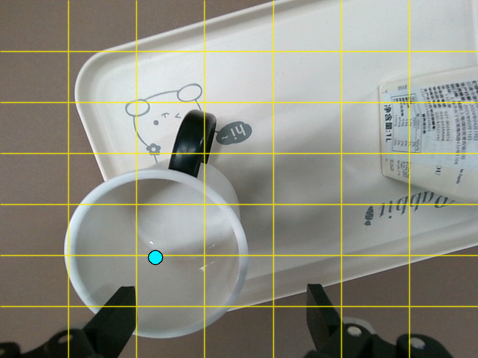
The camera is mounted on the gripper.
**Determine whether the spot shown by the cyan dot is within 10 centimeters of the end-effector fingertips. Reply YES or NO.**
YES.

